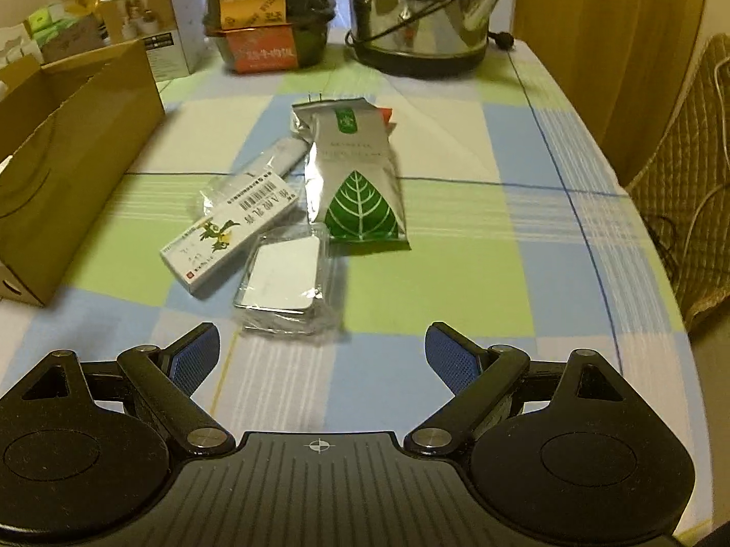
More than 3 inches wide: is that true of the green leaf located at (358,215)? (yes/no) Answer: No.
